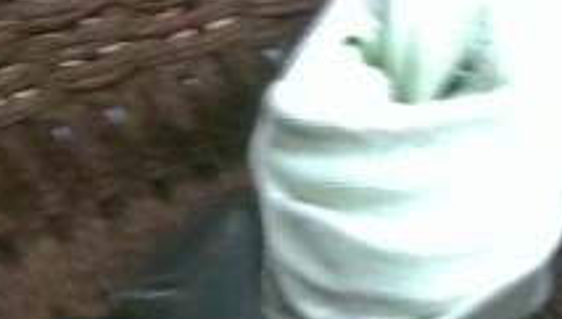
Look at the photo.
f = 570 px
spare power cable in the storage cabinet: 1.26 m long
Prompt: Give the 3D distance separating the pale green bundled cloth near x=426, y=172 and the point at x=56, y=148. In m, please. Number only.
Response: 0.107

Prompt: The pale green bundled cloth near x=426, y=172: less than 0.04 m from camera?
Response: no

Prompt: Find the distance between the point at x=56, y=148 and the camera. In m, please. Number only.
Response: 0.152

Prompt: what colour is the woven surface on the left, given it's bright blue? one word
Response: Brown

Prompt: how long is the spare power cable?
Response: The spare power cable is 1.26 m long.

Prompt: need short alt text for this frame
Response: Blurry close-up of a pale, folded wrap with something light green poking out the top, beside a brown woven surface.

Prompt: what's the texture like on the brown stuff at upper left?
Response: It looks woven or braided, with rope-like strands running across it.

